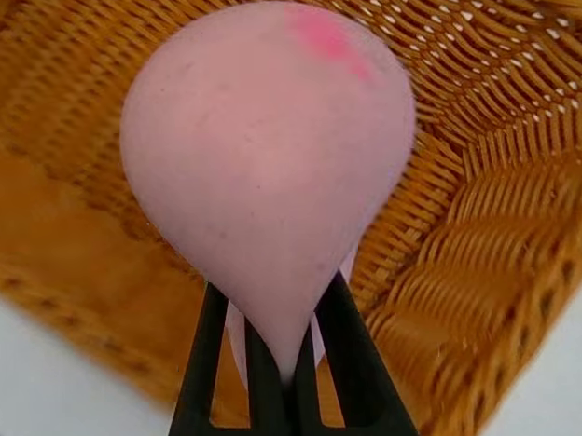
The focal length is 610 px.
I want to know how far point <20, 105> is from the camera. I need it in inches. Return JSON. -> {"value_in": 11.6}
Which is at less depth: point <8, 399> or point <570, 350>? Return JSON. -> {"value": "point <8, 399>"}
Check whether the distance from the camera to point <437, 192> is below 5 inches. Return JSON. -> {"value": false}
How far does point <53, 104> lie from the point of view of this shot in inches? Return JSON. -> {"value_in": 11.8}
